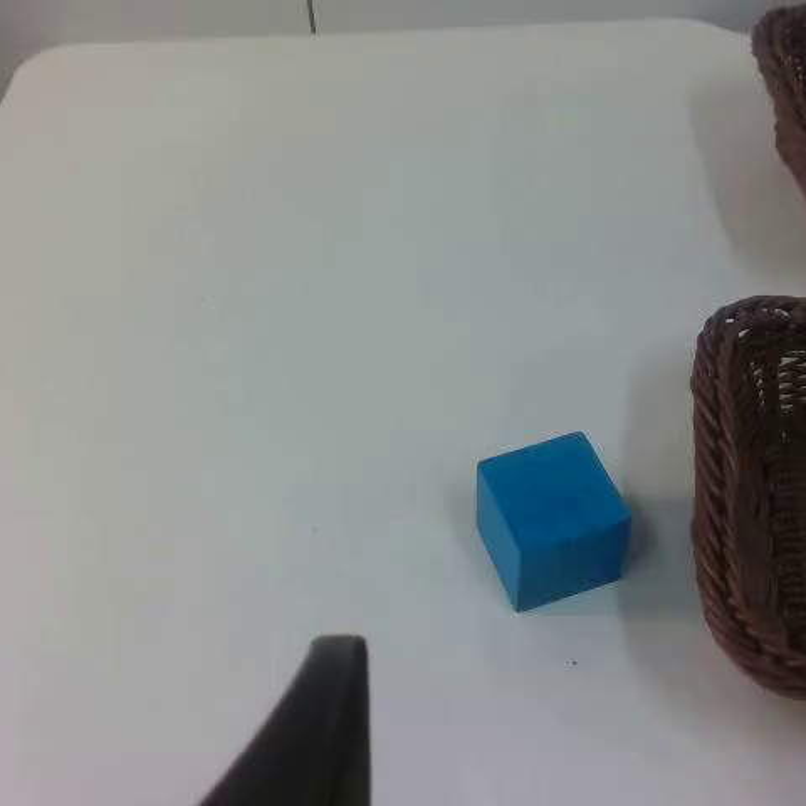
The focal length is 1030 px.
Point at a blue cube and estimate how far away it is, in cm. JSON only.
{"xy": [551, 512], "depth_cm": 41.4}
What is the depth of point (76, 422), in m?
0.525
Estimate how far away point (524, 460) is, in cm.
43.1
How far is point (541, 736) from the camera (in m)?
0.406
